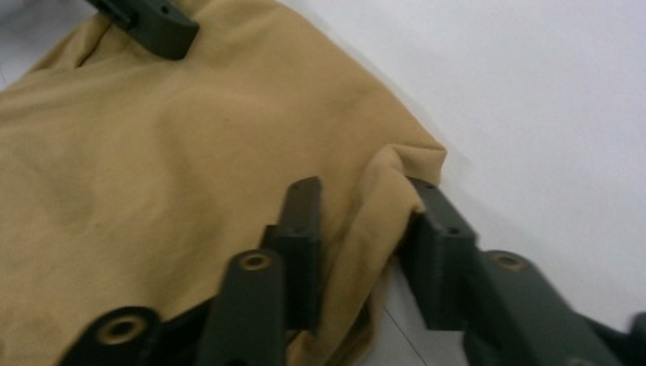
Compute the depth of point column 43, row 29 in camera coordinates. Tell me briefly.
19.4 cm, roughly.

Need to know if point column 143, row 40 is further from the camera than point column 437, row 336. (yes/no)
yes

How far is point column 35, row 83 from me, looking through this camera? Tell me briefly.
16.4 cm or so.

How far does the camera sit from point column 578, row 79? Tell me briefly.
I'd say 12.0 cm.

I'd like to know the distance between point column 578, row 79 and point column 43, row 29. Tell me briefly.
Looks like 25.9 cm.

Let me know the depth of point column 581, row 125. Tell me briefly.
Approximately 11.4 cm.

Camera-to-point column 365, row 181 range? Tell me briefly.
The camera is 9.4 cm from point column 365, row 181.

